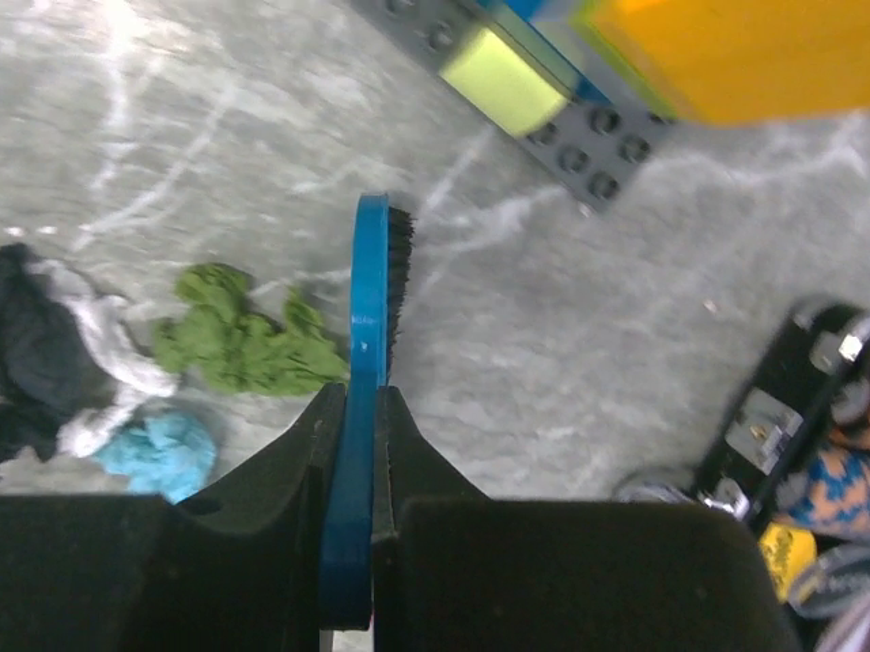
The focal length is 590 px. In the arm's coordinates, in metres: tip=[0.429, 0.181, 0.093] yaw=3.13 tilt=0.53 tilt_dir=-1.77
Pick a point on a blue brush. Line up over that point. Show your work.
Blue brush: pixel (345, 584)
Spot straight below the gripper: (360, 397)
Offset right in the image ~ -0.006 m
Offset up in the image ~ 0.002 m
Image right, in the arm's axes = (cos(yaw), sin(yaw)) = (cos(3.13), sin(3.13)) = (-1.000, 0.012)
Image up, in the arm's axes = (-sin(yaw), cos(yaw)) = (-0.012, -1.000)
Move = offset right * image right + offset up * image up = -0.006 * (-1.000, 0.012) + 0.002 * (-0.012, -1.000) = (0.006, -0.002) m
New position = tip + move = (0.429, 0.181) + (0.006, -0.002) = (0.435, 0.179) m
Length of the move = sqrt(0.006**2 + (-0.002)**2) = 0.006 m
Lined up already (within 0.02 m)? 0.006 < 0.02, so yes
